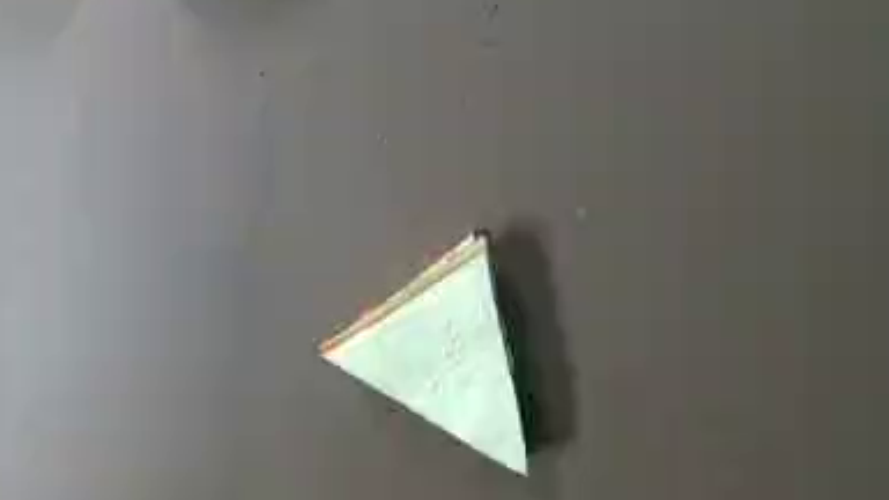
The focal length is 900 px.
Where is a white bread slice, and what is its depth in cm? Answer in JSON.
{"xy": [429, 346], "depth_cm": 53.8}
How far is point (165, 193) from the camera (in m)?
0.583
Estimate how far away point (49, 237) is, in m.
0.594
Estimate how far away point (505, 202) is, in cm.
56.6
